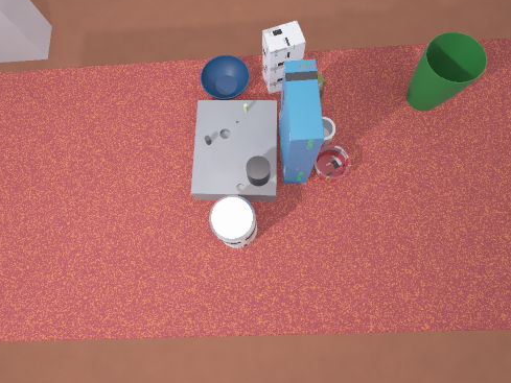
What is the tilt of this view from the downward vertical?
12 degrees
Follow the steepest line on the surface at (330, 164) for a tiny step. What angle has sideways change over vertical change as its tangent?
90 degrees
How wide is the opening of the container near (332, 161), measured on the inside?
2 in
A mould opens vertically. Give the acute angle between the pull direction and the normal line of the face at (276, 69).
90 degrees
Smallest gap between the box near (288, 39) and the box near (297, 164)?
3 in
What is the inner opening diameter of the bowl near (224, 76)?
3 in
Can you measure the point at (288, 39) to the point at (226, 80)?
7 in
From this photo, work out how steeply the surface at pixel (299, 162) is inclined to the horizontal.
90 degrees
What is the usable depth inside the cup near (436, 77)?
5 in
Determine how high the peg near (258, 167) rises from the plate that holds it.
2 in
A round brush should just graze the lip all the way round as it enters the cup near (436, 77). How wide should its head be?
3 in
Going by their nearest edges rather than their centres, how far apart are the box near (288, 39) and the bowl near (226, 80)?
1 in
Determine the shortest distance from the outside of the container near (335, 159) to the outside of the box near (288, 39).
6 in
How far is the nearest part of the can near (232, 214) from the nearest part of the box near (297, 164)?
3 in
